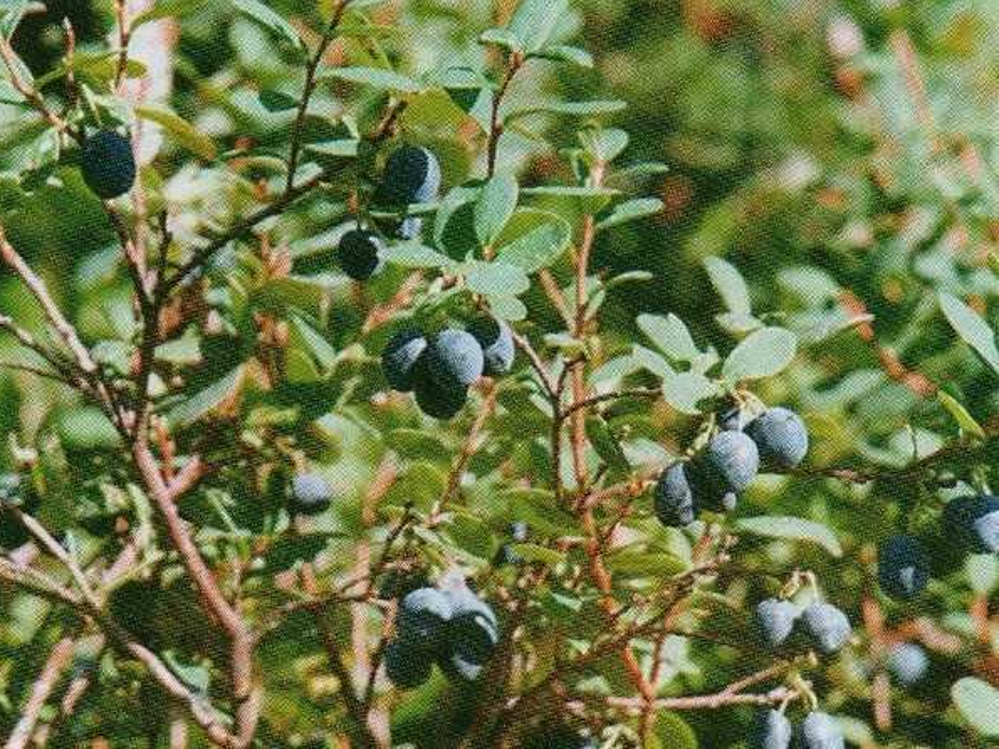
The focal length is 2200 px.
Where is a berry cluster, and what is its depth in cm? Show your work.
Position in the image: (731, 464)
Edges: (655, 513), (800, 419)
Apparent span = √((800 − 655)² + (513 − 419)²) = 173 px
Physical span ≈ 2.4 cm
Depth = focal length × physical span / apparent span = 2200 × 2.4 / 173 = 30.5 cm
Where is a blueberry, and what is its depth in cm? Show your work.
Position in the image: (470, 627)
Edges: (462, 588), (479, 664)
Apparent span = √((479 − 462)² + (664 − 588)²) = 78 px
Physical span ≈ 1.2 cm
Depth = focal length × physical span / apparent span = 2200 × 1.2 / 78 = 33.8 cm
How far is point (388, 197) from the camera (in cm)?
32.3
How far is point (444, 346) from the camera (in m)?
0.31
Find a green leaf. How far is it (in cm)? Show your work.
Position in the image: (570, 108)
Edges: (507, 113), (625, 104)
Apparent span = √((625 − 507)² + (113 − 104)²) = 118 px
Physical span ≈ 1.7 cm
Depth = focal length × physical span / apparent span = 2200 × 1.7 / 118 = 31.7 cm
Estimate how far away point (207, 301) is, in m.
0.40
